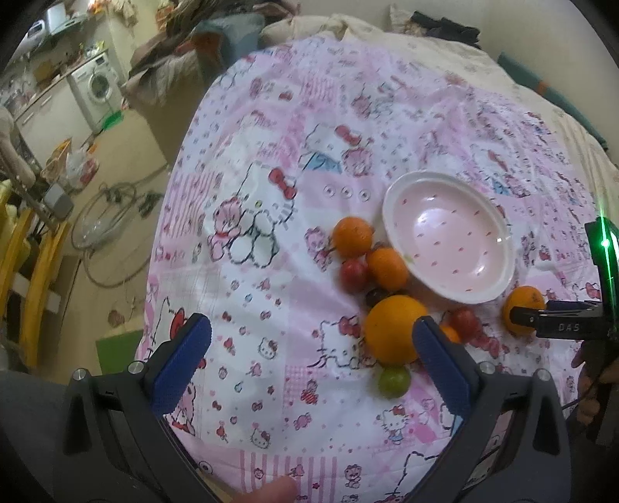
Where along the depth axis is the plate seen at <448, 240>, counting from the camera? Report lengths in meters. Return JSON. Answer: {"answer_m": 0.275}
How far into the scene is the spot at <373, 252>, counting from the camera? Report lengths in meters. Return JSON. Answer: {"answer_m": 0.255}
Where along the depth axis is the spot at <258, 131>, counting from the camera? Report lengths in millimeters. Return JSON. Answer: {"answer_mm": 326}
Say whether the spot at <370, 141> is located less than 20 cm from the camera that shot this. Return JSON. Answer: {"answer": false}
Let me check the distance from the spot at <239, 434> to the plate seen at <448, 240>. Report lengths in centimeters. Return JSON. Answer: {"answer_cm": 31.8}
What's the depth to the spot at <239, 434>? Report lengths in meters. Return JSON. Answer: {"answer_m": 0.147}
